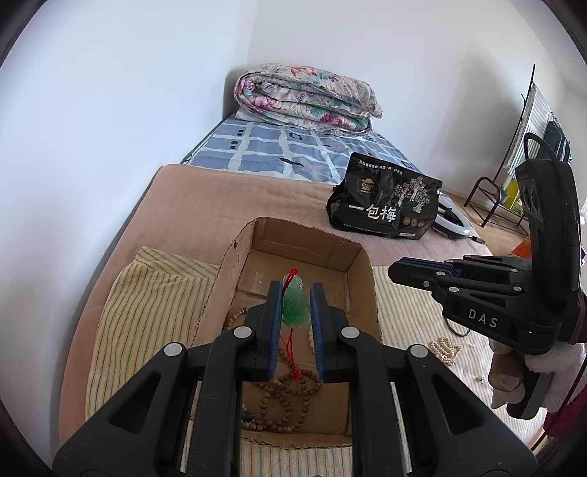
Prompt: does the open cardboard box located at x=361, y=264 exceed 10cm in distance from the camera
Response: Yes.

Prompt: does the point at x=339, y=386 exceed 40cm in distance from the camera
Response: No.

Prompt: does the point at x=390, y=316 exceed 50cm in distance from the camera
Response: No.

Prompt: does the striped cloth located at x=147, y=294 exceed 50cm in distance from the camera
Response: No.

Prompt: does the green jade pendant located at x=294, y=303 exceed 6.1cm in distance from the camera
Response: Yes.

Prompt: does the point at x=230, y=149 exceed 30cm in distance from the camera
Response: Yes.

